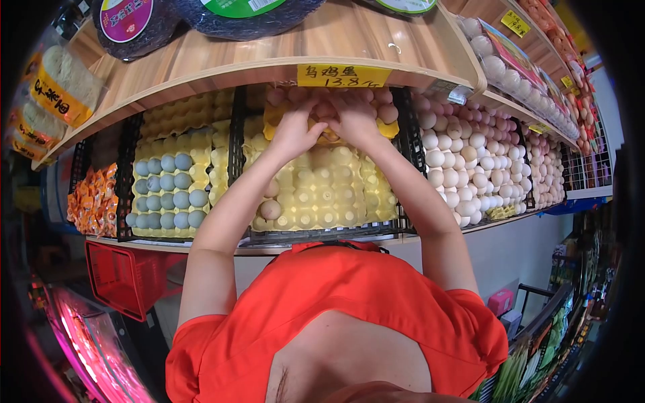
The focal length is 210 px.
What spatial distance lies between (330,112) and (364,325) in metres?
0.344

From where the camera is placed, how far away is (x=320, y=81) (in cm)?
21.5

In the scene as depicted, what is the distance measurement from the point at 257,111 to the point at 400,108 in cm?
36.3

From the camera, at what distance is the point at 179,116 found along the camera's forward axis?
0.461m

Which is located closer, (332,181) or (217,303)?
(217,303)

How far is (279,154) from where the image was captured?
310 millimetres

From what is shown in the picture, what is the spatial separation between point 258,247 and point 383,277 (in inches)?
13.88

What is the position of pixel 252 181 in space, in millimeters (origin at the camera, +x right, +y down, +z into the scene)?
(-95, -21, 300)

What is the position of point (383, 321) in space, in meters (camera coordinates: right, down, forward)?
(0.070, 0.130, 0.176)

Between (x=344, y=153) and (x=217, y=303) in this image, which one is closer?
(x=217, y=303)

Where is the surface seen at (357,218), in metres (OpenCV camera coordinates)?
(0.100, 0.054, 0.484)

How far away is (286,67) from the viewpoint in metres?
0.188

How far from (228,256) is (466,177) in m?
0.562

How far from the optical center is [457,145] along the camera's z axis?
0.443m

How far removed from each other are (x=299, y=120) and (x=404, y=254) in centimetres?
41.4

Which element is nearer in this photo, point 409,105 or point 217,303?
point 217,303

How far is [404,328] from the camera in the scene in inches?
6.48

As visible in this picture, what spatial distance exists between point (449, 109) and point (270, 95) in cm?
47.5

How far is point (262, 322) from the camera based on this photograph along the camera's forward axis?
0.586 ft

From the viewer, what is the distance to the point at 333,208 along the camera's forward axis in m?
0.487

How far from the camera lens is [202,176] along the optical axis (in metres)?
0.486
